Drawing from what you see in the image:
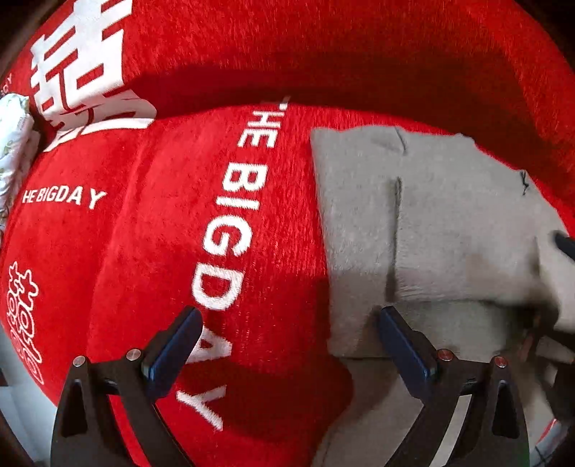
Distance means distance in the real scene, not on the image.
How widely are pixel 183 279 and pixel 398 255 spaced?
16.0 cm

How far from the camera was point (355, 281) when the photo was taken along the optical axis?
0.434 ft

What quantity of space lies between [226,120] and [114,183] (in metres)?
0.165

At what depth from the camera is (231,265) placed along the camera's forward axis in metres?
0.163

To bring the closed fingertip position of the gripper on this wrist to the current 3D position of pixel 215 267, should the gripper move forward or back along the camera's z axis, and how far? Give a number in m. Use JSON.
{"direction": "forward", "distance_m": 0.034}

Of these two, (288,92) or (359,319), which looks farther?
(288,92)

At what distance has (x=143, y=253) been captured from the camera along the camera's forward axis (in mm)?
178

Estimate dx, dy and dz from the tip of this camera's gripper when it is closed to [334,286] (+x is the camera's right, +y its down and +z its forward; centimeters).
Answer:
(3.0, -0.6, 0.6)

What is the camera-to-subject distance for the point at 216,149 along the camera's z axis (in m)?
0.209

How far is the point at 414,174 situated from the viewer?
14.4 centimetres

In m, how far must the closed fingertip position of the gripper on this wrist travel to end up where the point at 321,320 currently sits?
0.028

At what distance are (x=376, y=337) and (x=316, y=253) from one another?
72mm

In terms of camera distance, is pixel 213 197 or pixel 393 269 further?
pixel 213 197

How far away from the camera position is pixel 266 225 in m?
0.171

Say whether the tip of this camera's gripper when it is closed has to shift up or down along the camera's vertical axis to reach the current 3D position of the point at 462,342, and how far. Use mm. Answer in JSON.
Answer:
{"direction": "down", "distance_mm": 31}

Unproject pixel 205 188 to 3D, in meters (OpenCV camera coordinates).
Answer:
(-0.078, -0.051, 0.193)

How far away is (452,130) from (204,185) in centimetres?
31.3

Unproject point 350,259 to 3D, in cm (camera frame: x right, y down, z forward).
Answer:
(4.0, 1.1, 13.8)

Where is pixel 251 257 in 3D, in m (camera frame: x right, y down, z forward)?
(-0.027, 0.011, 0.163)

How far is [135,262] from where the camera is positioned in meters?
0.176

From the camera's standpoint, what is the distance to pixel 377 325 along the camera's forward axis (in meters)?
0.118

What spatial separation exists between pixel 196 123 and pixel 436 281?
0.961 ft

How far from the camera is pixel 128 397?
0.040m

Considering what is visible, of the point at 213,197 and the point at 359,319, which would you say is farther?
the point at 213,197

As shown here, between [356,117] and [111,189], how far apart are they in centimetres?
31.0
